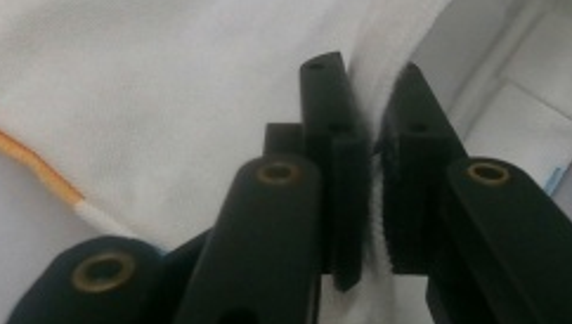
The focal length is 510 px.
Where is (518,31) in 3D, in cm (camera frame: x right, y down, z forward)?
(6.0, -3.3, 12.6)

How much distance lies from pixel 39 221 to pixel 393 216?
106 mm

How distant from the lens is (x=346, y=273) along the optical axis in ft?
0.273

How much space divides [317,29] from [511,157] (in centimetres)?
5.9

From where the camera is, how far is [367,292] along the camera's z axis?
0.085 m

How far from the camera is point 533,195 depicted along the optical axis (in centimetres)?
6.6

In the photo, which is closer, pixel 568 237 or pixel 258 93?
pixel 568 237

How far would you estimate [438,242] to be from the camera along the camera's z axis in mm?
75

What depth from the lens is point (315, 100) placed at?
0.088 meters

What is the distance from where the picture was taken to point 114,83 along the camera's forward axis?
13.4 centimetres

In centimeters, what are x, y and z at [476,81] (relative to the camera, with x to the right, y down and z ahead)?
(4.8, -2.0, 12.5)

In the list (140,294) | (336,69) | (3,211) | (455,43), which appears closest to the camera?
(140,294)

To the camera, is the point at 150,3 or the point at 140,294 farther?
the point at 150,3

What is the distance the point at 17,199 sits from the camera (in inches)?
5.80

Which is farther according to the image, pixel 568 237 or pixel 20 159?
pixel 20 159

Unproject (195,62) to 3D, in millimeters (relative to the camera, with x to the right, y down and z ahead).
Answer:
(-24, -26, 137)

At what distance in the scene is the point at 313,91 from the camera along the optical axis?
0.300ft

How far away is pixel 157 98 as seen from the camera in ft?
0.436

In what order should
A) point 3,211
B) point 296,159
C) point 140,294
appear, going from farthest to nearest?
point 3,211 → point 296,159 → point 140,294

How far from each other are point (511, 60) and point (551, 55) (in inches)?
0.41

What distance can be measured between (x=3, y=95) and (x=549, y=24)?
0.142 meters

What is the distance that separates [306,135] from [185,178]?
0.053m
